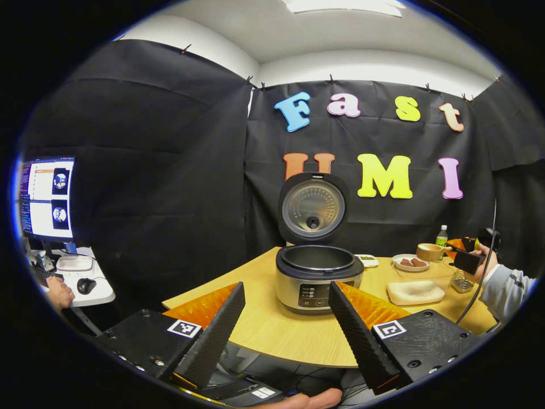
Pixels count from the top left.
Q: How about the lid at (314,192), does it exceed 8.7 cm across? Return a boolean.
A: True
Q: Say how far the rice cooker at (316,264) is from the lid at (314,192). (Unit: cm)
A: Approx. 22.7 cm.
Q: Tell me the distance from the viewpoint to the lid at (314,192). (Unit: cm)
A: Approx. 50.7 cm.
